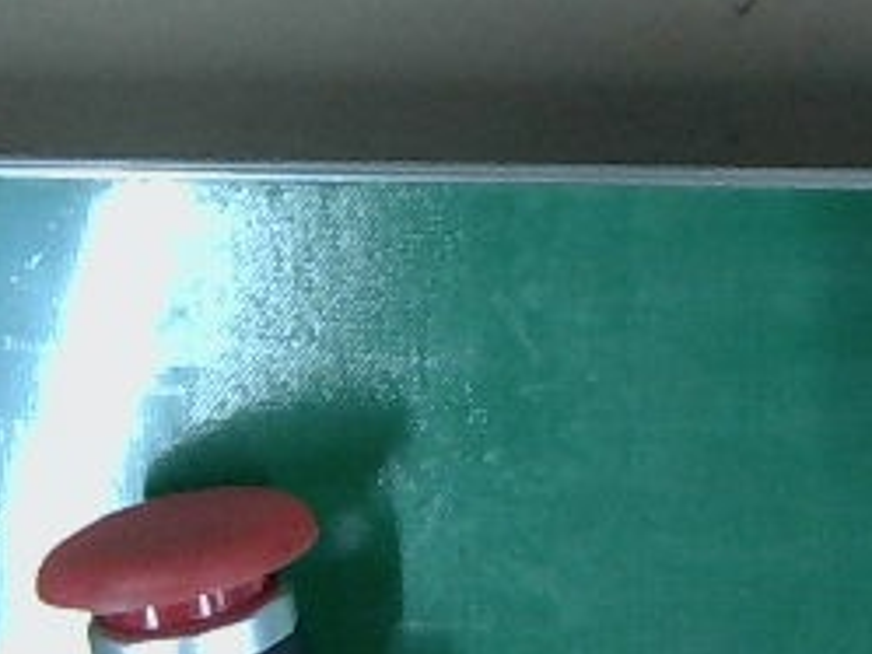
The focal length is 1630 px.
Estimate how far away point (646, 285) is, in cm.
24.0
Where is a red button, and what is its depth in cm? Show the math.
Location: (180, 564)
Edge pixels: (47, 602), (317, 525)
Span in the image = √((317 − 47)² + (602 − 525)²) = 281 px
Physical span ≈ 3.9 cm
Depth = focal length × physical span / span in the image = 1630 × 3.9 / 281 = 22.6 cm
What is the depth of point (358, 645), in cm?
25.2
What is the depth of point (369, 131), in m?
0.311
